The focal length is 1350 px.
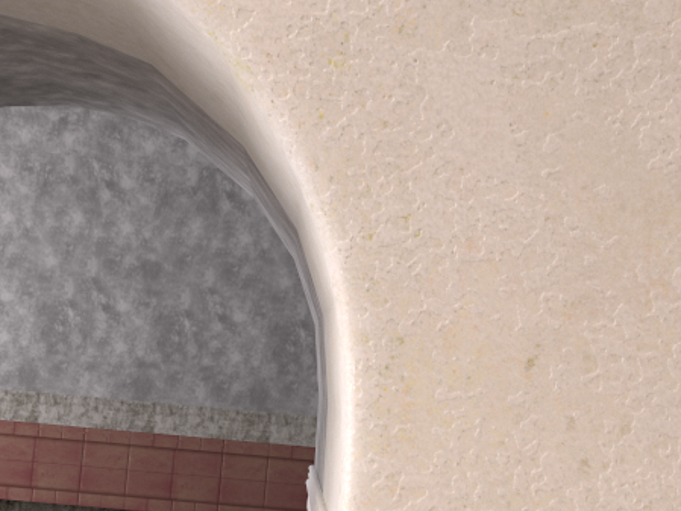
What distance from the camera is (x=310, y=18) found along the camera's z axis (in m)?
3.29

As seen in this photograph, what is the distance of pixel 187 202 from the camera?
36.6 feet

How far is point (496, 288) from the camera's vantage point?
349cm

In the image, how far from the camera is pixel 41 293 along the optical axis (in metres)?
11.5

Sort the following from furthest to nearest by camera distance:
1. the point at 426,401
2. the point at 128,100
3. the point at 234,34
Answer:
the point at 128,100
the point at 426,401
the point at 234,34

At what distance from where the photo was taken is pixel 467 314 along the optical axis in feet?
11.5

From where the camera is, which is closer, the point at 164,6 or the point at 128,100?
the point at 164,6

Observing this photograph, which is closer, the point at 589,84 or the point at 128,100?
the point at 589,84

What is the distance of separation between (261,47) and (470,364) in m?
0.98

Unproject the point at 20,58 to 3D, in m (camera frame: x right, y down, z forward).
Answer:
(-1.34, -0.82, 5.62)

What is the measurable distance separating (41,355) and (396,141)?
8.69 metres

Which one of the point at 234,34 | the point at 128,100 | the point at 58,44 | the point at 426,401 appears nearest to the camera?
the point at 234,34

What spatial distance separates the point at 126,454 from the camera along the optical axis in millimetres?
11573

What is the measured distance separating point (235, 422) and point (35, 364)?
180 cm

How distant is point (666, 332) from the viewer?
11.6ft

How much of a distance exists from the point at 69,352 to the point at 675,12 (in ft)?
29.5

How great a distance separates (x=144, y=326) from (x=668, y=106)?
8631 millimetres

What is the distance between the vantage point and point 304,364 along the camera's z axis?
38.2 feet

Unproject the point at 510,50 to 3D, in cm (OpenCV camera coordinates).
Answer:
(42, -50, 332)

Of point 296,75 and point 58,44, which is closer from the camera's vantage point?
point 296,75

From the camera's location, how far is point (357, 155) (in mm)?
3408

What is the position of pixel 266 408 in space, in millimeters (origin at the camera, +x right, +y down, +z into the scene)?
(-645, 1328, 11641)

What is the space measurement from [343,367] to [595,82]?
0.98 meters
